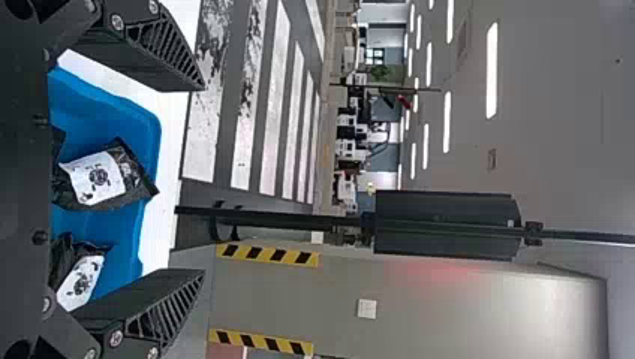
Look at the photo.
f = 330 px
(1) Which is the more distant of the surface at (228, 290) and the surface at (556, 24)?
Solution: The surface at (556, 24) is more distant.
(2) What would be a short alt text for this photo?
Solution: Sideways gripper view of an office with a blue bin
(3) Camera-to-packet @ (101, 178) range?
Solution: The packet @ (101, 178) sits about 1.2 feet away.
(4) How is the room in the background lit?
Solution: It is lit by rows of bright white lights on the ceiling.
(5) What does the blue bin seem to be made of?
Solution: Plastic
